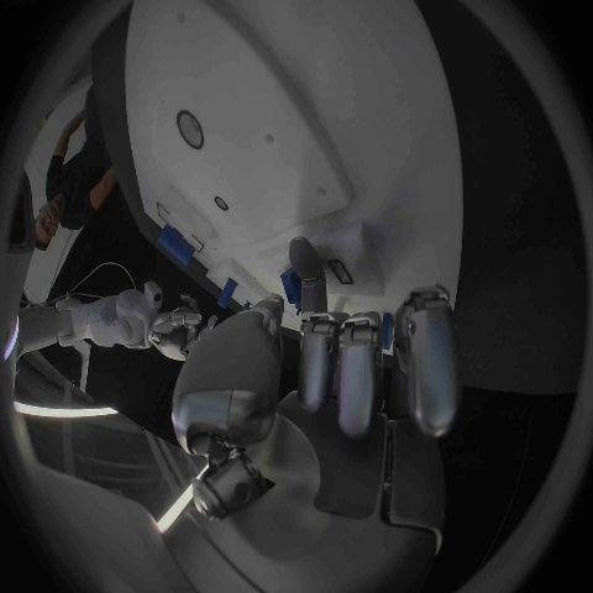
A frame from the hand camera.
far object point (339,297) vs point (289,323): point (289,323)
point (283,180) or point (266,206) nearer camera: point (283,180)
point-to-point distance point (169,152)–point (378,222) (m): 0.15
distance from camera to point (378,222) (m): 0.08
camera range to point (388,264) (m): 0.10
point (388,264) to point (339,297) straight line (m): 0.07
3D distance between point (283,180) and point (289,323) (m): 0.30
